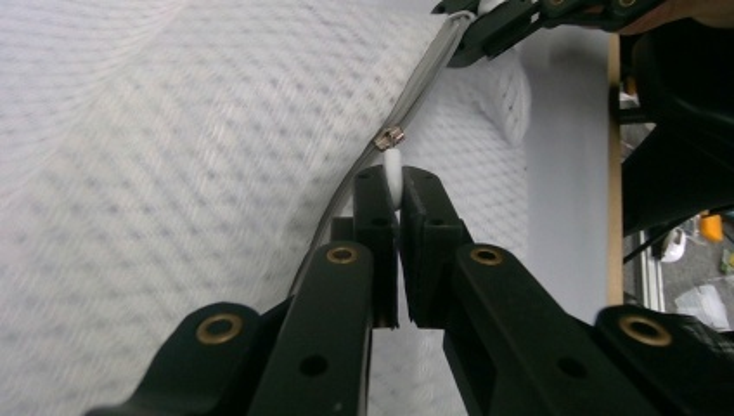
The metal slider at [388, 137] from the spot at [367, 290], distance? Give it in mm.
88 mm
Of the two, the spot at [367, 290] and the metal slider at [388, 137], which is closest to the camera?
the spot at [367, 290]
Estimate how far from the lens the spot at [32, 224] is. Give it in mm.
110 mm
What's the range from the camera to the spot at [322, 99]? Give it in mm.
150 mm
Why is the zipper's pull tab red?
The pull tab isn't red; it is white.
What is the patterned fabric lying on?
The patterned fabric is lying on a pale tabletop.
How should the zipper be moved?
Pull its tab gently along the track.
